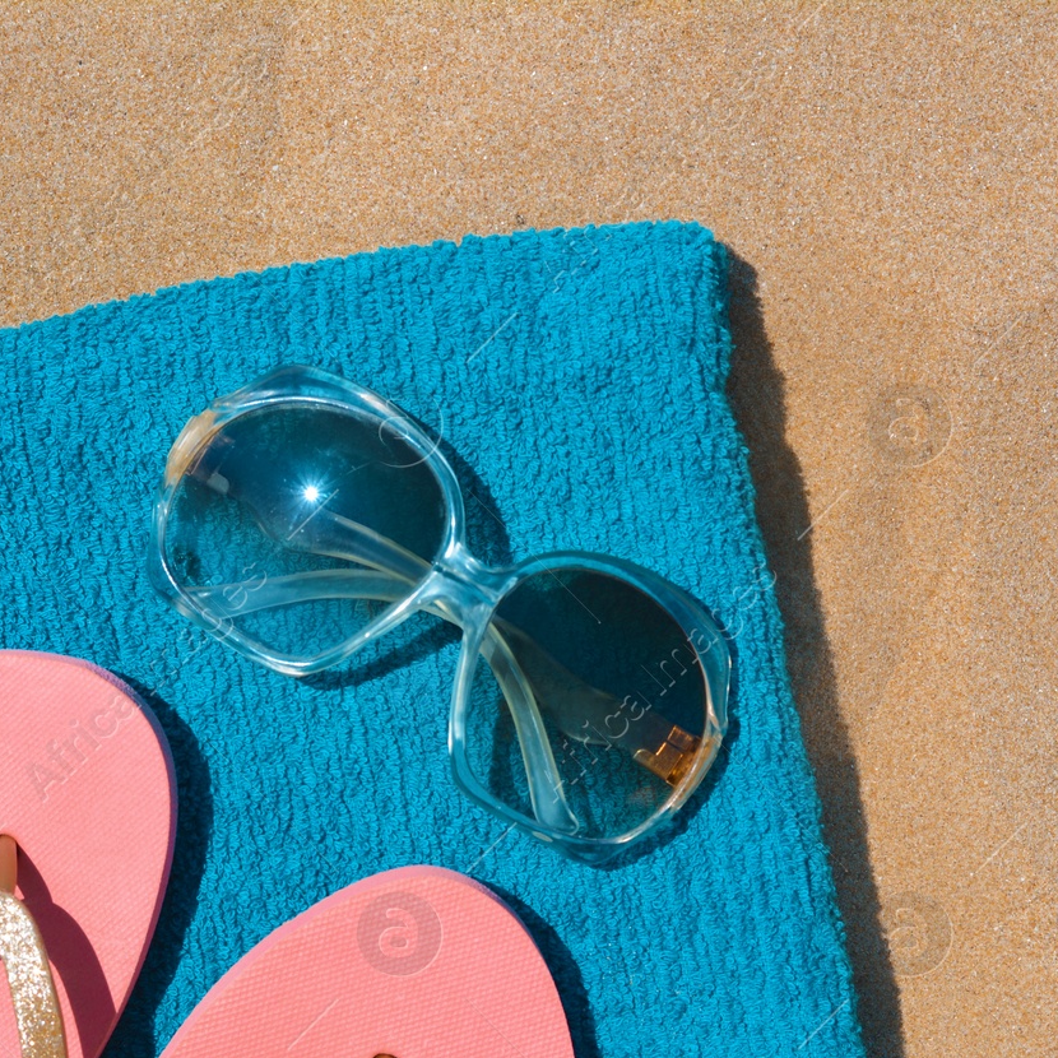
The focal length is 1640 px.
<question>Say the depth of the spot at pixel column 682, row 949. (in millimeters) Digits only.</question>
<answer>382</answer>
<question>For this image, determine the depth of the sunglasses @ column 395, row 553. (in millimeters) Digits only.</question>
<answer>371</answer>
<question>Give me the depth of the tinted sunglasses lens @ column 304, row 524. (in millimeters) Digits only.</question>
<answer>370</answer>
